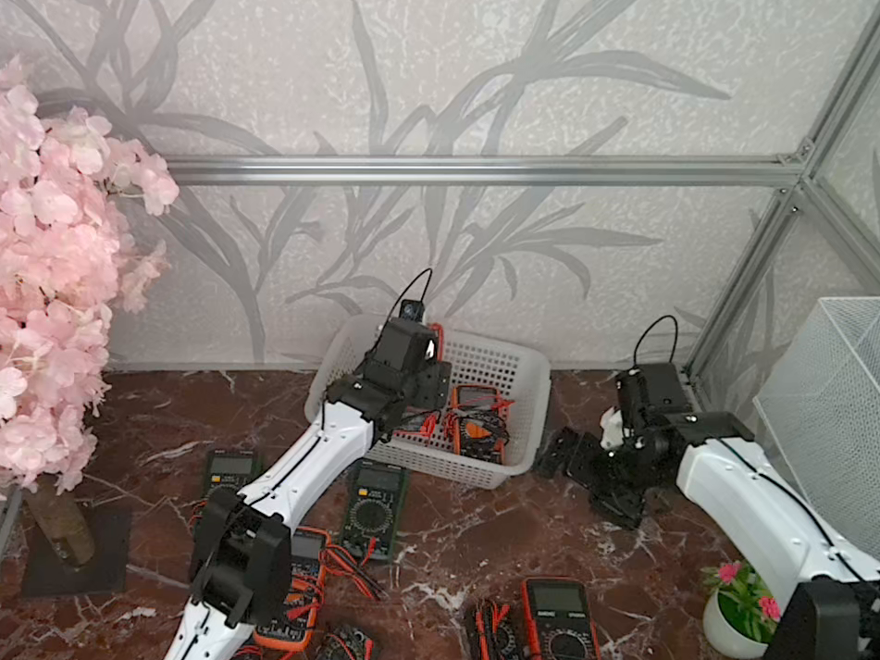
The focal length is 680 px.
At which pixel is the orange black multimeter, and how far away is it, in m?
(477, 425), 1.078 m
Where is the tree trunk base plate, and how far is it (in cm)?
(105, 572), 96.5 cm
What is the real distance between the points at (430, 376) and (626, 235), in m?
0.414
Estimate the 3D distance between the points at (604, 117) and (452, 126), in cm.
20.8
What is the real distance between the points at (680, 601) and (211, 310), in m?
0.857
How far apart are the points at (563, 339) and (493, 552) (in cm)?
45.2
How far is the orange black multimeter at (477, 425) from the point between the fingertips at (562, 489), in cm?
20.8
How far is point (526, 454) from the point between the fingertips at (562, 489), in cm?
9.7
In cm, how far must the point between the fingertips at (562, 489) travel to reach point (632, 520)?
10.2
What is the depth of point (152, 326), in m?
1.206
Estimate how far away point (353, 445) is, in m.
0.770
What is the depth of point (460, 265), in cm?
111.7
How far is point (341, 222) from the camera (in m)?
1.051
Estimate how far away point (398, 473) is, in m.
1.065
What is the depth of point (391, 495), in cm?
103.1
